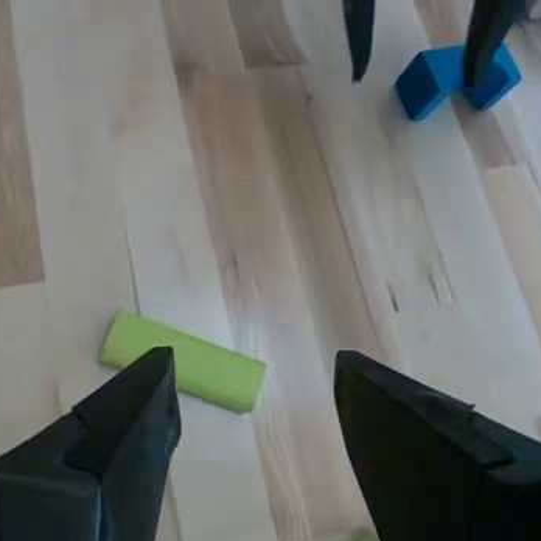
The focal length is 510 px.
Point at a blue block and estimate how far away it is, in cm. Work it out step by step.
Location: (431, 78)
Opposite edges: (397, 89), (518, 69)
Size in the image = √((518 − 397)² + (89 − 69)²) = 123 px
Actual size ≈ 7.1 cm
Depth = focal length × actual size / size in the image = 510 × 7.1 / 123 = 29.4 cm
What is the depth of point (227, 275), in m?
0.27
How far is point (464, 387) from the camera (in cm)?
26.9
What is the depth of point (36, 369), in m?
0.24
